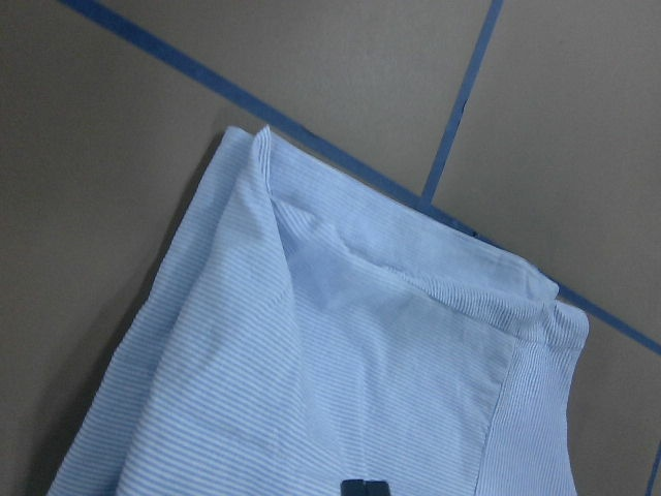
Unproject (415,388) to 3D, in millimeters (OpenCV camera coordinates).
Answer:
(56, 91, 319)

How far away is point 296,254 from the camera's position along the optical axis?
0.867 feet

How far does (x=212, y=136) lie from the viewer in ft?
0.840

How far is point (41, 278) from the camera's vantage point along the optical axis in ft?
0.726

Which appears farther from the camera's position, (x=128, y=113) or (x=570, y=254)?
(x=570, y=254)

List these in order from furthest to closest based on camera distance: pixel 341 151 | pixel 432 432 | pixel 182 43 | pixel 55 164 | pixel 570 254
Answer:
pixel 570 254 → pixel 432 432 → pixel 341 151 → pixel 182 43 → pixel 55 164

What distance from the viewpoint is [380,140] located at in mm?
308

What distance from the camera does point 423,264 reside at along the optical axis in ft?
1.048

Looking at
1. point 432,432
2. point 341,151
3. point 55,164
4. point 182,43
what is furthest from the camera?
point 432,432

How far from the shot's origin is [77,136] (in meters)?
0.226

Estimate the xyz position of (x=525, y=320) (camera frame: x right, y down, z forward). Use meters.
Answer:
(0.142, 0.051, 0.353)

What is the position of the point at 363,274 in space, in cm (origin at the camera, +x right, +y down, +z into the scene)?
(1.9, 1.4, 27.9)

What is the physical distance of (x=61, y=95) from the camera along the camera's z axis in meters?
0.222

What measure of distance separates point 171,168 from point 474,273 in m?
0.214

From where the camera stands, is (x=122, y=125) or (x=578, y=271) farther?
(x=578, y=271)

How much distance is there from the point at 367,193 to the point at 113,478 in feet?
0.660

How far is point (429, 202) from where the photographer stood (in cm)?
33.0

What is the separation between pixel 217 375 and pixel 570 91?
1.174ft

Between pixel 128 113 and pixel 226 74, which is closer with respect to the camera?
pixel 128 113

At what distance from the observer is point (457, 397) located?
33.2cm

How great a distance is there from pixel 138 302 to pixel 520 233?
280 millimetres

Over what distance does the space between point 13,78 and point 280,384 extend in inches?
7.23

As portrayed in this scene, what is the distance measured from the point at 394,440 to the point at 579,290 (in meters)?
0.220
